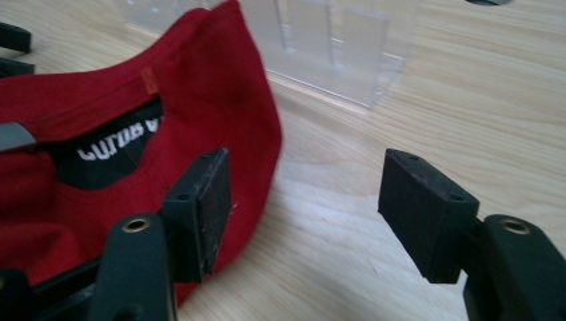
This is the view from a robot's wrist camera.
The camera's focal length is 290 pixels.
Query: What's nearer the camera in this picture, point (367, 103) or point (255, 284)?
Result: Point (255, 284)
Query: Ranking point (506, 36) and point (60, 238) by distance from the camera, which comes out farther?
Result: Point (506, 36)
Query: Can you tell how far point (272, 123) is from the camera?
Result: 0.148 meters
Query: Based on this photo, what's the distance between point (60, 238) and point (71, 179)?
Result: 0.046 meters
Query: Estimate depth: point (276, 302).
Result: 0.138 meters
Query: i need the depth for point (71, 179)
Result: 0.177 meters
